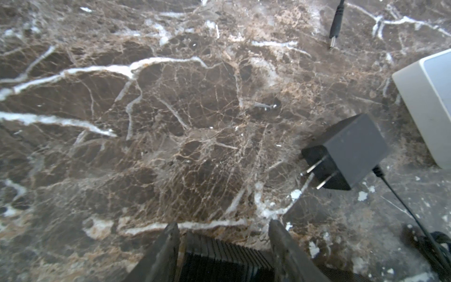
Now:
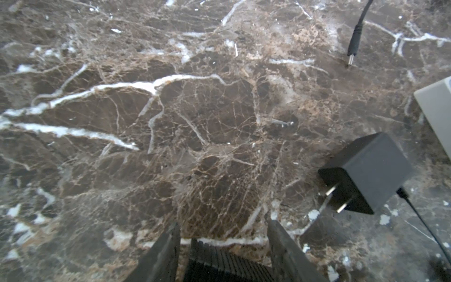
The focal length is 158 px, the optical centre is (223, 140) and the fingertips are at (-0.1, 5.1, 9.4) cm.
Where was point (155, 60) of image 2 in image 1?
[131, 41]
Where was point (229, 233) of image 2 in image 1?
[213, 215]
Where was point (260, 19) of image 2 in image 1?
out of view
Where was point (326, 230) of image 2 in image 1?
[308, 208]
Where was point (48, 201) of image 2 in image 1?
[18, 193]
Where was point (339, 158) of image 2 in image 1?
[321, 139]
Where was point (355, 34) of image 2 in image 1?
[336, 16]
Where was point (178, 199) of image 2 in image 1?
[160, 185]
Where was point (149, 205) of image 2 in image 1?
[130, 192]
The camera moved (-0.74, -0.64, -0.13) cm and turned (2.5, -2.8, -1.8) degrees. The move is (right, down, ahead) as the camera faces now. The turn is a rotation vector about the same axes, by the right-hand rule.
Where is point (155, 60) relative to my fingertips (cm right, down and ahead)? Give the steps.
Match in image 1: (131, 41)
Lens distortion: small, but non-square pixels can throw off triangulation
Depth ~ 13.2 cm
Right of the camera ~ -5.6 cm
Down from the camera ~ -6.3 cm
From the fingertips = (right, down, depth) - fingertips = (-5.6, -6.3, 13.2) - (-0.1, 5.1, 9.4) = (-5.5, -11.4, 3.8) cm
Between the fingers? no
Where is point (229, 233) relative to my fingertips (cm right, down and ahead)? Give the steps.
Match in image 1: (213, 215)
Lens distortion: small
With the camera's turn undone = (213, 215) rotated by (-2.5, 2.8, 1.8) degrees = (218, 223)
Shift in x = 218 - 229 = -11 px
Pixels from centre = 218 - 223 = -5 px
Depth = (focal length * move right - pixels from centre * move ahead) / shift = (158 * (-0.74) - (-5) * (-0.13)) / (-11) = (-116.92 - 0.65) / (-11) = -117.57 / (-11) = 10.7 cm
Right of the camera ~ 0.4 cm
Down from the camera ~ 5.8 cm
From the fingertips = (right, down, depth) - fingertips = (0.4, 5.8, 10.7) - (-0.1, 5.1, 9.4) = (0.5, 0.7, 1.3) cm
Between the fingers? maybe
